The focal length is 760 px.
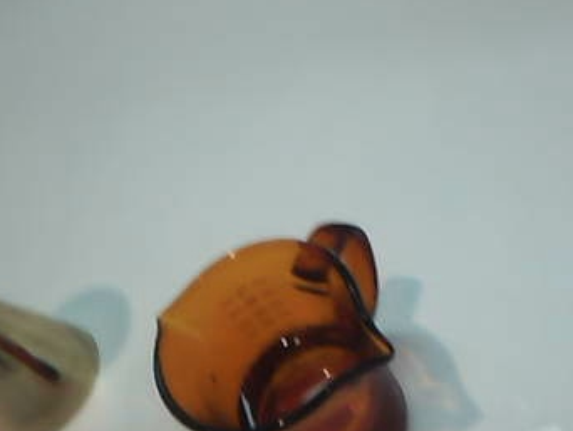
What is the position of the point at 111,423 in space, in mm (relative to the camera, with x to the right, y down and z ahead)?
(-64, 76, 275)

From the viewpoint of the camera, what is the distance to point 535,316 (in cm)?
23.7

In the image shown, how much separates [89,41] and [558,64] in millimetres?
271

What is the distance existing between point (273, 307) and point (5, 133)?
26.8cm

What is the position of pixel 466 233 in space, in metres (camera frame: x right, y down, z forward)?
(0.063, 0.007, 0.267)

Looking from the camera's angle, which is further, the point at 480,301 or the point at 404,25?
the point at 404,25

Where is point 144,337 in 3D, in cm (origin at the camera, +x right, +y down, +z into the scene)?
(-5.5, 4.8, 29.5)

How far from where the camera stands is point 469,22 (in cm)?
33.5

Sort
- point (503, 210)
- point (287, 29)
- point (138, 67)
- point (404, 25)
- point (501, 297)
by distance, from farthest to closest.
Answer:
point (138, 67) > point (287, 29) > point (404, 25) > point (503, 210) > point (501, 297)

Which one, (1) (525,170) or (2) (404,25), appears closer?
(1) (525,170)

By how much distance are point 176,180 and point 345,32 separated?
10.5cm

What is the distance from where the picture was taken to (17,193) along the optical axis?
39.0 cm

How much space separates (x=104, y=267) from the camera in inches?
13.00

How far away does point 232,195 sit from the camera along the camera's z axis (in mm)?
327

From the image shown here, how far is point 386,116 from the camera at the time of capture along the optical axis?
1.050ft

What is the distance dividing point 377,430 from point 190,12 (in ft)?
0.947

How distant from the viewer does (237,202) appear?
1.062ft

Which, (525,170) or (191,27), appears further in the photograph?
(191,27)

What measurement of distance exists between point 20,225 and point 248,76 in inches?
5.21

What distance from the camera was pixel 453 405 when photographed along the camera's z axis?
228mm

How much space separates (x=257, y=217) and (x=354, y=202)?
42mm

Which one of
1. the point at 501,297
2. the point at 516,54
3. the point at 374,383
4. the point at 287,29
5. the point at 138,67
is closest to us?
the point at 374,383

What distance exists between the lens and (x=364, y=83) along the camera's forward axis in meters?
0.338
